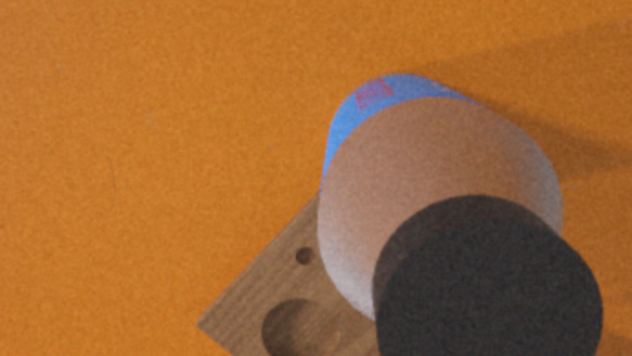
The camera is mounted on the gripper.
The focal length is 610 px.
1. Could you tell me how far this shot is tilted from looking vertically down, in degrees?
13
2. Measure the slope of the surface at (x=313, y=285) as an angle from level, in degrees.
0
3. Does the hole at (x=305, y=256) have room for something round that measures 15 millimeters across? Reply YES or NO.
NO.
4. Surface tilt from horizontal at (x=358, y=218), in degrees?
68
